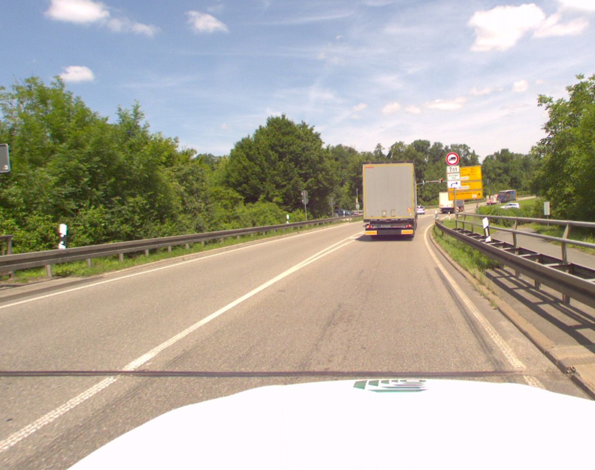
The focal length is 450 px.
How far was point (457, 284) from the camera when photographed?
28.6ft

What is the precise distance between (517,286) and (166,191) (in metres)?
16.4

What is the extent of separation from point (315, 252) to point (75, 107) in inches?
393

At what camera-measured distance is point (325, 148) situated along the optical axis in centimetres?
5023

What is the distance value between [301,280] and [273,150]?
3446cm

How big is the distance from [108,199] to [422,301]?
13863 millimetres

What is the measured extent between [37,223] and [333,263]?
870 cm

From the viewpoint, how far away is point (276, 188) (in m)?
41.0

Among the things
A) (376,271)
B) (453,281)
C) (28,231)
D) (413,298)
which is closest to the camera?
(413,298)

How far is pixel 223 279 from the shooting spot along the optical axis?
10.8 metres

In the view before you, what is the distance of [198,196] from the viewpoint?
25469 millimetres

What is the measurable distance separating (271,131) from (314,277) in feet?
119

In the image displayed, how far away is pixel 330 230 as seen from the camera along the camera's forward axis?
33.8 meters

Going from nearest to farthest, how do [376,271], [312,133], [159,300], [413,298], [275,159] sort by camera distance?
[413,298]
[159,300]
[376,271]
[275,159]
[312,133]

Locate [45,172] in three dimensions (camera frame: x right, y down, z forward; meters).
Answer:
(-7.69, -2.00, 15.86)

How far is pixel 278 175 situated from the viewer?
135 ft

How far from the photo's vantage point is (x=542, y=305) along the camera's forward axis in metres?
5.92

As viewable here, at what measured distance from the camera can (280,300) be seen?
313 inches

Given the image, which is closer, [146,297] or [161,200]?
[146,297]

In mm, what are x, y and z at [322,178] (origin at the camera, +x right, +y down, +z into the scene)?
(2843, -5799, 46615)

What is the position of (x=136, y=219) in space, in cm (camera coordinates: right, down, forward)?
(-581, -61, 1833)

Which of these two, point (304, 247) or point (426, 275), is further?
point (304, 247)

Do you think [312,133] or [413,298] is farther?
[312,133]
